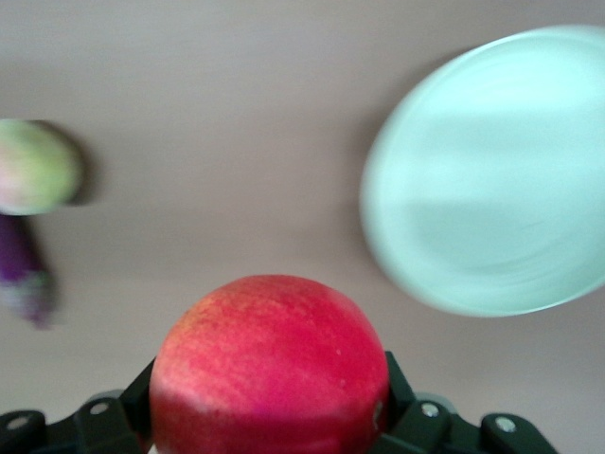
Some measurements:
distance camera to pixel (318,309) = 4.5 inches
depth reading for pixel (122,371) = 17.1 inches
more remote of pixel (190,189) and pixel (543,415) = pixel (543,415)
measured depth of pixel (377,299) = 14.0 inches
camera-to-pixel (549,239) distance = 12.0 inches
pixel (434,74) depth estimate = 10.1 inches
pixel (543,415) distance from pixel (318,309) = 16.3 inches
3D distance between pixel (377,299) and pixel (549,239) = 6.2 inches
